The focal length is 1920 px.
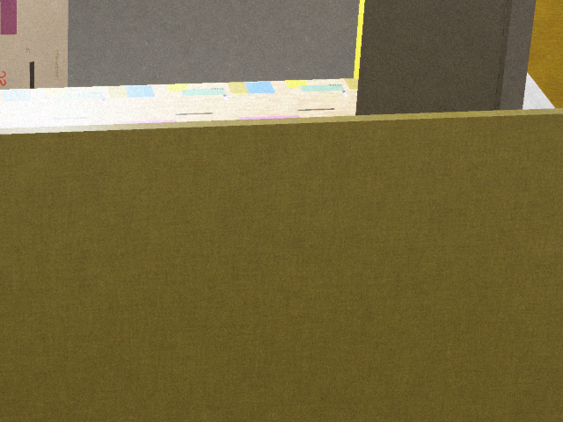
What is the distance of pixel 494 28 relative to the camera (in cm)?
318.4

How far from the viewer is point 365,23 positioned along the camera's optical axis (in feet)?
10.759

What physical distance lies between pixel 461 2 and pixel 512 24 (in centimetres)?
9.2

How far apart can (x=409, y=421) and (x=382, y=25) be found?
2.215ft

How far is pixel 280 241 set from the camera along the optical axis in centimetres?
290.4

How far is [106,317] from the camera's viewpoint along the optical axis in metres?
2.905

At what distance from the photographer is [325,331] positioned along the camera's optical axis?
2995mm

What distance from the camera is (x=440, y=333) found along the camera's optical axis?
3.042 meters

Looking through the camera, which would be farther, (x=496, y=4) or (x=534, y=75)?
(x=534, y=75)

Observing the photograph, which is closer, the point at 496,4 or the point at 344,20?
the point at 496,4

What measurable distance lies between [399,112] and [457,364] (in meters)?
0.487

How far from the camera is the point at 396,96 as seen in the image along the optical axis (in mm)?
3309

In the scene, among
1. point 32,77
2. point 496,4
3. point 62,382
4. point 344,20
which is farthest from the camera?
point 344,20

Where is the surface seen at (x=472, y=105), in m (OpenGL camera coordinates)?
(0.324, 0.180, -3.258)

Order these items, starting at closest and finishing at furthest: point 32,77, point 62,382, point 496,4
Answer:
point 62,382, point 496,4, point 32,77

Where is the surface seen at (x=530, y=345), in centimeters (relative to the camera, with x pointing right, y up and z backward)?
(39.9, -21.5, -308.7)

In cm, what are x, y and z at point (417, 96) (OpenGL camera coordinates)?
(23.3, 19.7, -329.3)

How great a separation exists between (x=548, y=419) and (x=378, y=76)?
653 millimetres

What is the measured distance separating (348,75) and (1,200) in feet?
11.370

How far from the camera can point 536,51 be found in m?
5.056

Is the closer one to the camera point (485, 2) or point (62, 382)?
point (62, 382)

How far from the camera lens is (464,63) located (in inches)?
127.26
